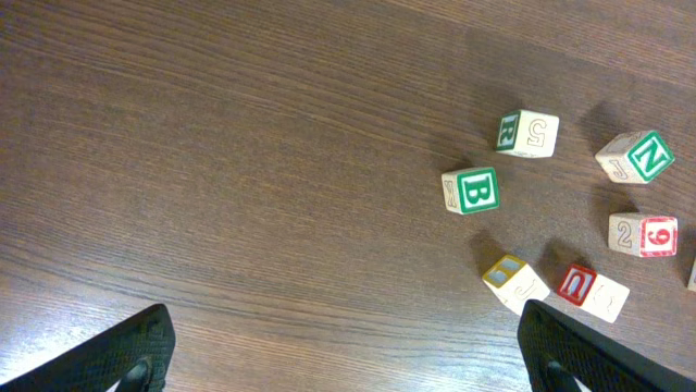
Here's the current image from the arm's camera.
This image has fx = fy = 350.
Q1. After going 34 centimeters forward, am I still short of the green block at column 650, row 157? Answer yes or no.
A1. No

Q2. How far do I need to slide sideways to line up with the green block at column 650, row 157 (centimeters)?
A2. 22.9 centimeters to the right

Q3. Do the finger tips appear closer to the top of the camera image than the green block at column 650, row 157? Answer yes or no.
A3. No

